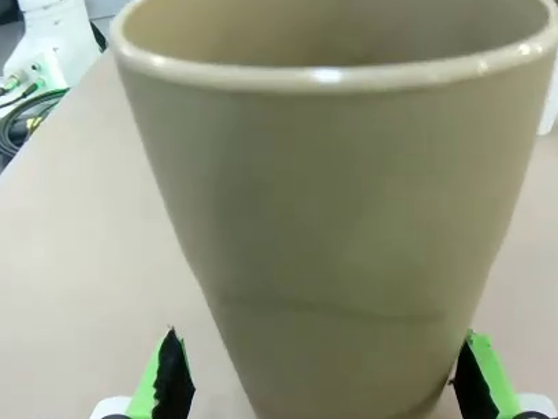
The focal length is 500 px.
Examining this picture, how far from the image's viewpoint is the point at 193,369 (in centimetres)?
20.9

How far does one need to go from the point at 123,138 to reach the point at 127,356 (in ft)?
0.673

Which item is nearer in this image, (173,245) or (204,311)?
(204,311)

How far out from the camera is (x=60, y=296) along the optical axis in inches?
9.80

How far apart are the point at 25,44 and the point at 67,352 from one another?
0.703 meters

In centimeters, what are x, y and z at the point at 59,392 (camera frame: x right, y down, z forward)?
(-10.2, 8.4, 20.2)

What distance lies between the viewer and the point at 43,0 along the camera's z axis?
675 millimetres

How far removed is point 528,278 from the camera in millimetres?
226

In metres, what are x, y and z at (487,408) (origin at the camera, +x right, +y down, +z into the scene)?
(0.047, 0.046, 0.101)

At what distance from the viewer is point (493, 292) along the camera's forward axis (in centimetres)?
22.3

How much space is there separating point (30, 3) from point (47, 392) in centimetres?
69.0

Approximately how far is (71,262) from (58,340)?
0.056 meters

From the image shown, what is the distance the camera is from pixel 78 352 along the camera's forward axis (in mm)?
219

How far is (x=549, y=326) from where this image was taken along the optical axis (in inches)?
7.93

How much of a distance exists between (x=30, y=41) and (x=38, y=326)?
0.665 m

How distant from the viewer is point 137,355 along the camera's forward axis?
217 mm

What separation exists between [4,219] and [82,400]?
0.549ft

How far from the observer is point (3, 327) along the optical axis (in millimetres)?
233

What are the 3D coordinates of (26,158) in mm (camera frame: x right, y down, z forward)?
(-206, -40, 367)
